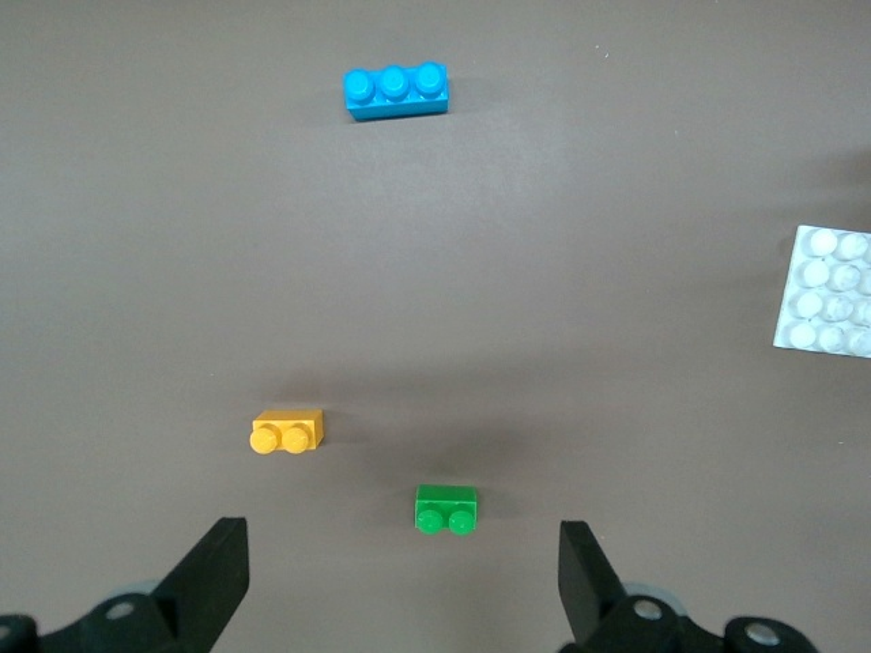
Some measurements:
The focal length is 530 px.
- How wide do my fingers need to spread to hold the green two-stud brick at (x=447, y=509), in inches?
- 2.5 in
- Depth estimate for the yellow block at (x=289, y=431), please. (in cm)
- 51.6 cm or so.
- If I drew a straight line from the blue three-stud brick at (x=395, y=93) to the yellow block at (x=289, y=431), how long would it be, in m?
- About 0.333 m.
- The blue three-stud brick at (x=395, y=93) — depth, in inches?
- Around 18.5 in.
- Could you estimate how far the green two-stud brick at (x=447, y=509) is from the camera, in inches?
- It's about 21.0 in away.
